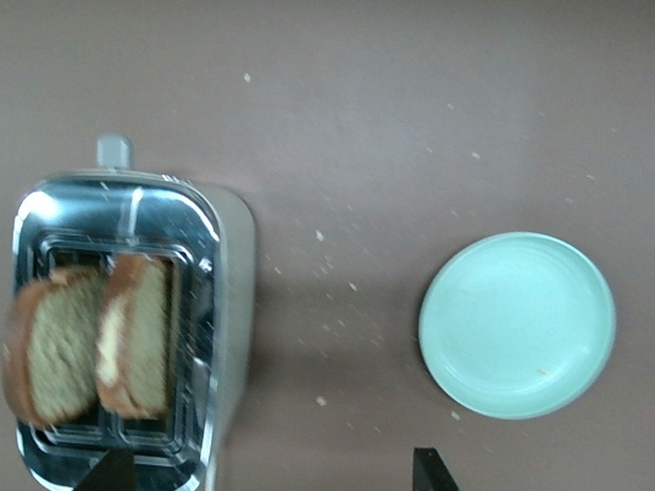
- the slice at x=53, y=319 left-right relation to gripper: left
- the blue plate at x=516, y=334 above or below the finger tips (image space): above
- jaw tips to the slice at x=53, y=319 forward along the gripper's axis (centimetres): 15
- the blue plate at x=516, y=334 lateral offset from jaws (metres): right 0.24
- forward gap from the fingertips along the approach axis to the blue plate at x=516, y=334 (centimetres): 34
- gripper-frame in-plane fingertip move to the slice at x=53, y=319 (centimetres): left 16, then up 2
